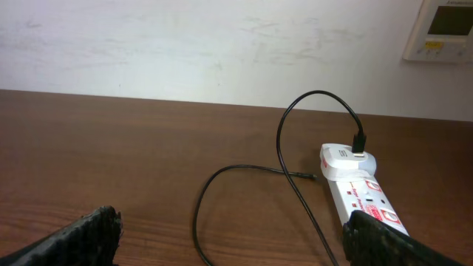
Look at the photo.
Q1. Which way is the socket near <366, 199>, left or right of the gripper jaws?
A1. right

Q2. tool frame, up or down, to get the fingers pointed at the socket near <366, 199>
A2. down

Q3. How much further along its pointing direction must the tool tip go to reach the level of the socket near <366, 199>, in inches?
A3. 7

